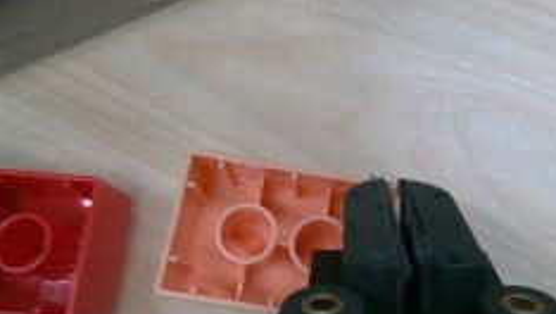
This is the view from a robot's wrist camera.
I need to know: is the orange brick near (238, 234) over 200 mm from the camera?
No.

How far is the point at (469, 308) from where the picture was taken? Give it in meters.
About 0.070 m.

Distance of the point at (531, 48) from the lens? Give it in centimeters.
Around 14.0 cm.

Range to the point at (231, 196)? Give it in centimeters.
Roughly 13.3 cm.

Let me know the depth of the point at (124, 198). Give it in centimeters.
The point at (124, 198) sits about 13.2 cm away.

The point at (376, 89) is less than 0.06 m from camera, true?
No.

